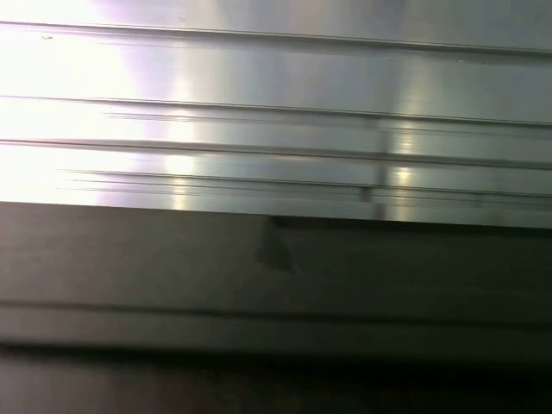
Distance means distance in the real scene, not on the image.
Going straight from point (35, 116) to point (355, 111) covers 18.1 cm.
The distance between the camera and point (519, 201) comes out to 20.9 cm.
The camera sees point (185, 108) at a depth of 19.2 cm.
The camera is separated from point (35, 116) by 19.2 cm.
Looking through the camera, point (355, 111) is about 19.2 cm away.
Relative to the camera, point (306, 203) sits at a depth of 20.9 cm.
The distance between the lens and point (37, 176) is 20.4 cm.
